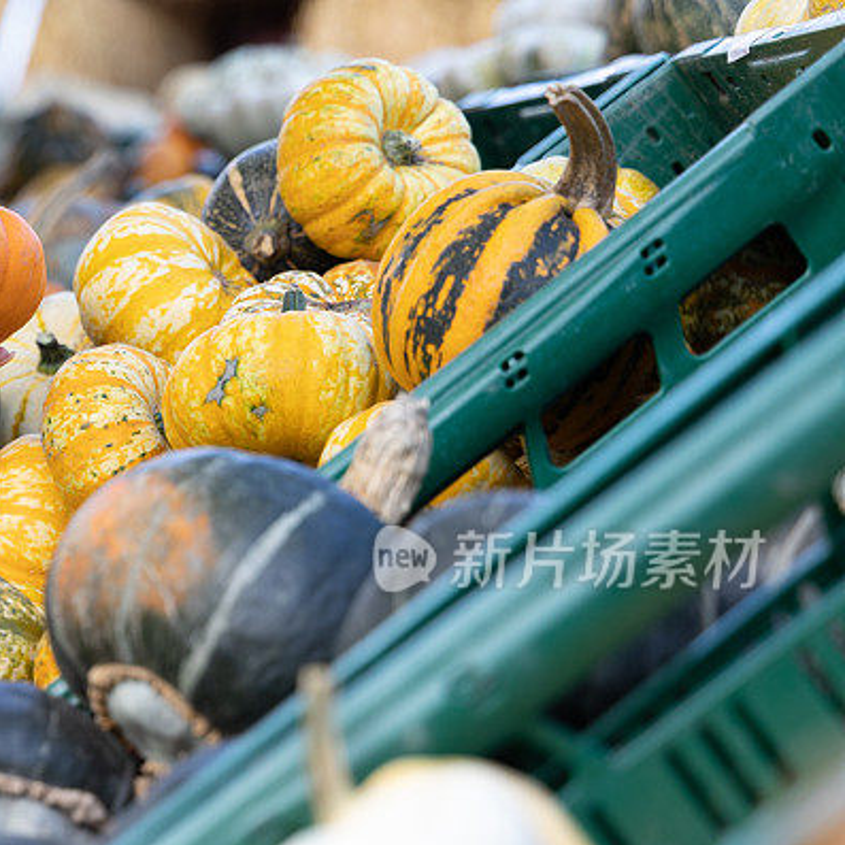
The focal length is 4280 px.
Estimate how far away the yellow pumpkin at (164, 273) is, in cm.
177.5
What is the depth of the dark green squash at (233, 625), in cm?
144.6
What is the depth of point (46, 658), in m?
1.597
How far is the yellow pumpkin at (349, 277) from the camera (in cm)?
173.4
